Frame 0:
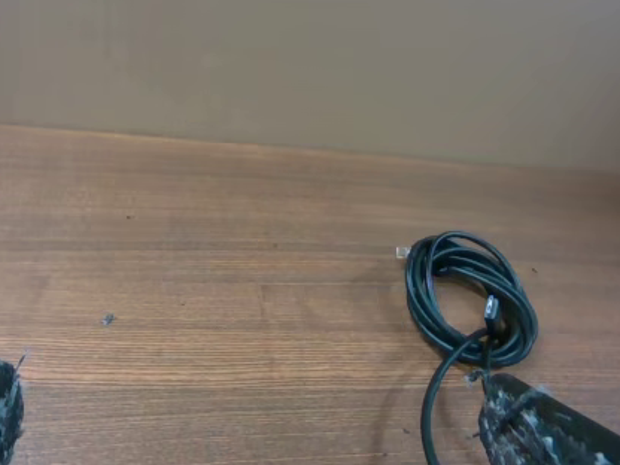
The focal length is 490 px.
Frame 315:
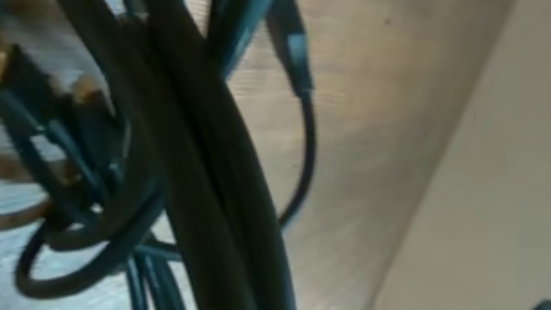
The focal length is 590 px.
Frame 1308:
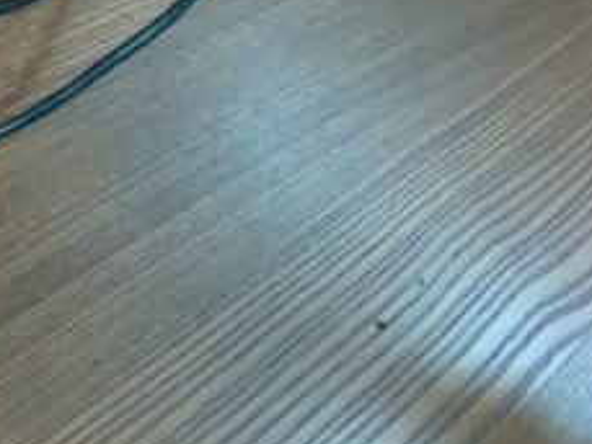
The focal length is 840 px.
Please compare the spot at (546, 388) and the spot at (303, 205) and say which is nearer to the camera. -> spot at (303, 205)
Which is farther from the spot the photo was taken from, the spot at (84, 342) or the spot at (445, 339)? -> spot at (445, 339)
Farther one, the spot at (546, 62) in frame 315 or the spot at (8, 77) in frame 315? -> spot at (546, 62) in frame 315
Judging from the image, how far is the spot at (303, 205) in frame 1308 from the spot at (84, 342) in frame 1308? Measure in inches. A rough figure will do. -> 5
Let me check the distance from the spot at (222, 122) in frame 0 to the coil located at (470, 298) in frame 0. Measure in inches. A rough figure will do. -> 14
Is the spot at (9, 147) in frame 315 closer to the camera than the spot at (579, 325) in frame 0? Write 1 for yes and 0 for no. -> 1
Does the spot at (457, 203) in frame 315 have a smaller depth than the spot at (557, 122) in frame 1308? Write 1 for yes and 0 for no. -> 0
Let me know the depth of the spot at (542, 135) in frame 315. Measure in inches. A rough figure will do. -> 32
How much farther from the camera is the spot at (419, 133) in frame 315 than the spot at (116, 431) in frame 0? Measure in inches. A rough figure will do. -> 15
